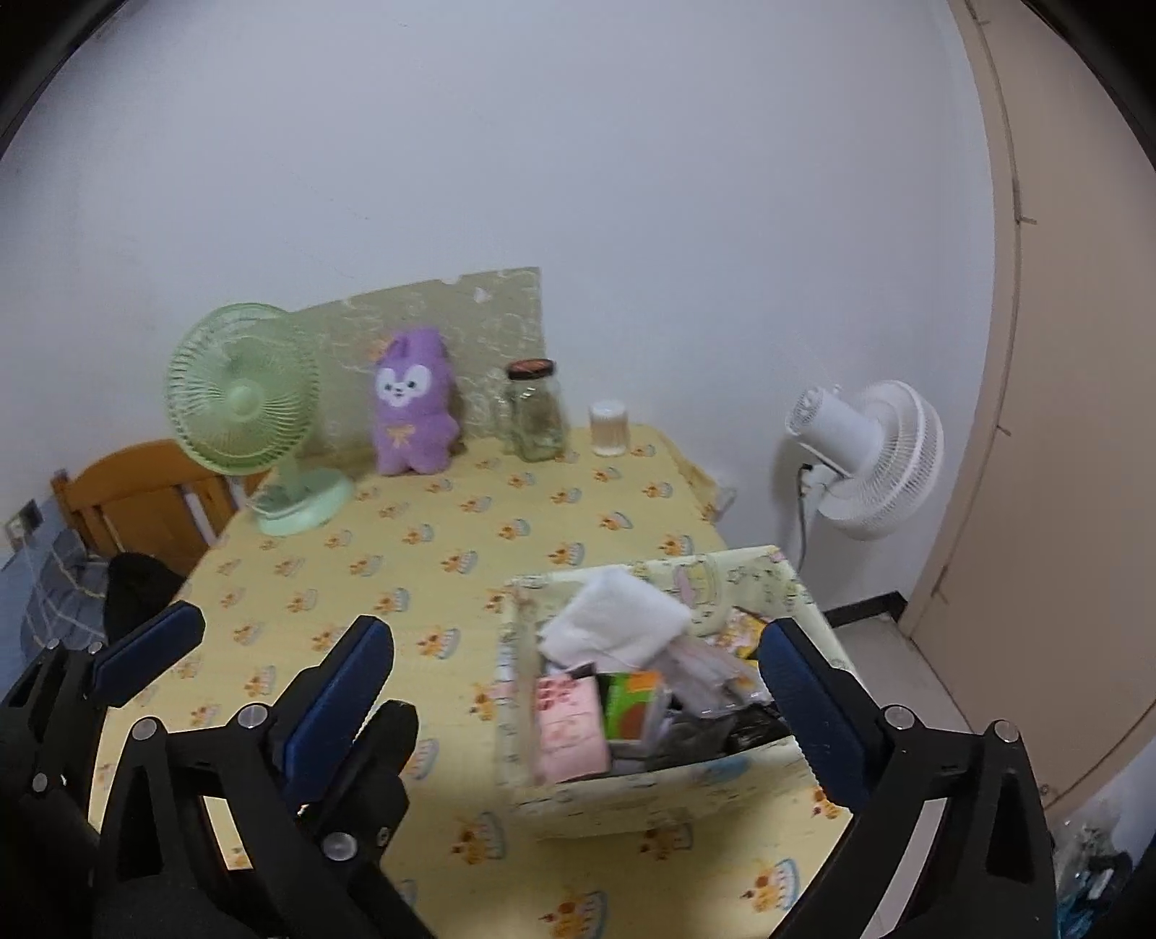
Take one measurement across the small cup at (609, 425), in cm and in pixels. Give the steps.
Real size ~ 8.2 cm
Edge pixels: (608, 401), (611, 455)
Size in the image = sqrt((611 - 608)**2 + (455 - 401)**2) = 54 px
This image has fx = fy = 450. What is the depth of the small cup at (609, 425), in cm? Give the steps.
Distance from the camera = focal length * real size / size in the image = 450 * 8.2 / 54 = 68.3 cm
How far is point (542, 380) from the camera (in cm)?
61.4
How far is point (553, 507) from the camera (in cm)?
55.5
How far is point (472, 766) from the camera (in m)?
0.270
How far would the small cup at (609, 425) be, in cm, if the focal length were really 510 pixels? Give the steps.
Distance from the camera = focal length * real size / size in the image = 510 * 8.2 / 54 = 77.4 cm
